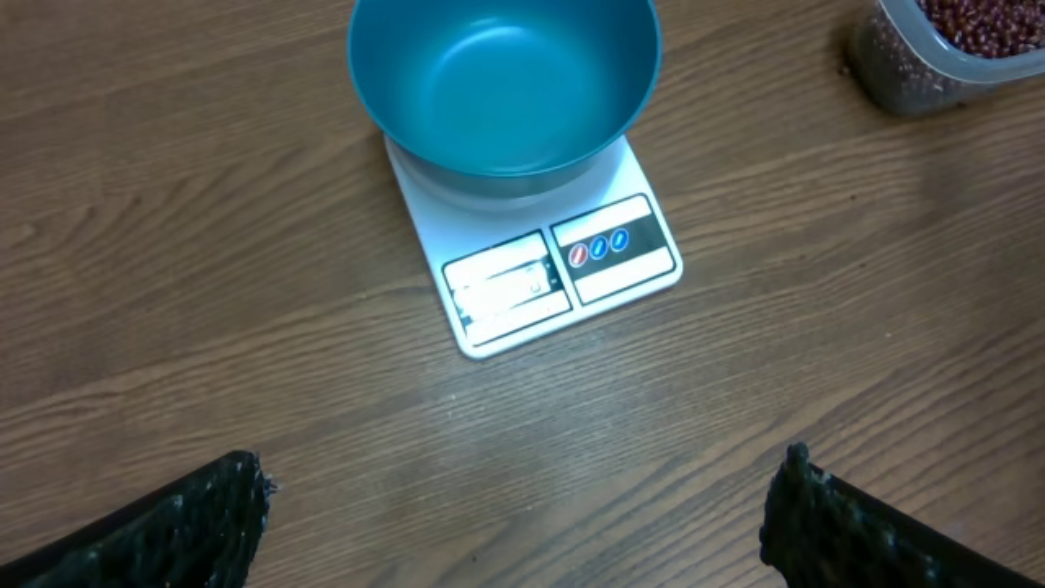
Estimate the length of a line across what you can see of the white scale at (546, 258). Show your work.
True size ≈ 15.1 cm
Edges: (425, 252), (643, 172)
Apparent size = sqrt((643 - 425)^2 + (252 - 172)^2) = 232 px
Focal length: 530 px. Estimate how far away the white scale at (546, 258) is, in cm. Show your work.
Distance = focal length * true size / apparent size = 530 * 15.1 / 232 = 34.5 cm
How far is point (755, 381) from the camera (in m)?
0.337
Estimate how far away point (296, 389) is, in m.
0.328
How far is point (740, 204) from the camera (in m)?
0.370
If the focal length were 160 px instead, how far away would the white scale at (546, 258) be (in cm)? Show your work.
Distance = focal length * true size / apparent size = 160 * 15.1 / 232 = 10.4 cm
